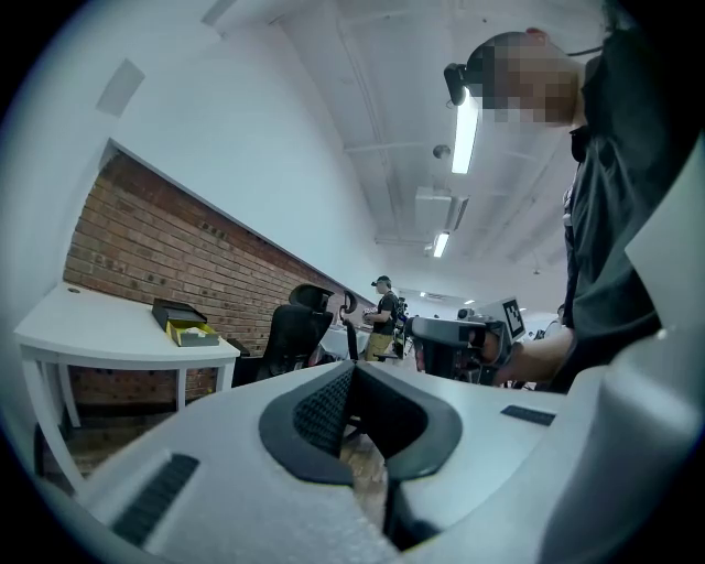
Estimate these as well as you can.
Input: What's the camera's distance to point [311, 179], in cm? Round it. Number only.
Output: 153
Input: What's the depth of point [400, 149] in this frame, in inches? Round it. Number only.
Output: 77
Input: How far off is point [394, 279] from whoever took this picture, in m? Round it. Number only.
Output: 4.83
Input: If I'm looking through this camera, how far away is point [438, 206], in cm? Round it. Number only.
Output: 222
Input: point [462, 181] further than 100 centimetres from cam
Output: Yes.
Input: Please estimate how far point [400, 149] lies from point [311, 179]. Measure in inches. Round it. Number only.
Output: 57
